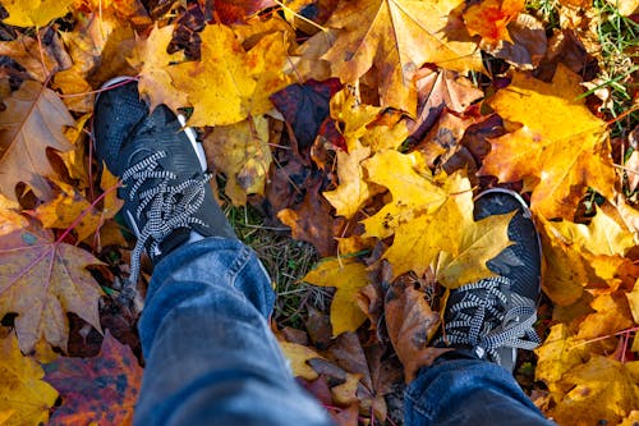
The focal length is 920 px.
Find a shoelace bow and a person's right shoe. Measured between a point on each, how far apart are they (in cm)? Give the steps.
Shoelace bow: pixel (161, 206), depth ~ 100.1 cm
Person's right shoe: pixel (499, 294), depth ~ 101.7 cm
Offset in the image plane ~ 38.5 cm
Depth offset = 101.7 - 100.1 = 1.6 cm
Distance = sqrt(offset in the image plane**2 + depth offset**2) = sqrt(38.5**2 + 1.6**2) = 38.5 cm
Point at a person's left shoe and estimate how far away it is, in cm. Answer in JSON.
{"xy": [155, 173], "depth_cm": 102.7}
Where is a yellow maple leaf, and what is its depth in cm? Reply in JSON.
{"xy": [551, 143], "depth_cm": 95.1}
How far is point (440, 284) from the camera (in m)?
1.010
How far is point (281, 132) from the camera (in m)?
1.012
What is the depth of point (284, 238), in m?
1.044
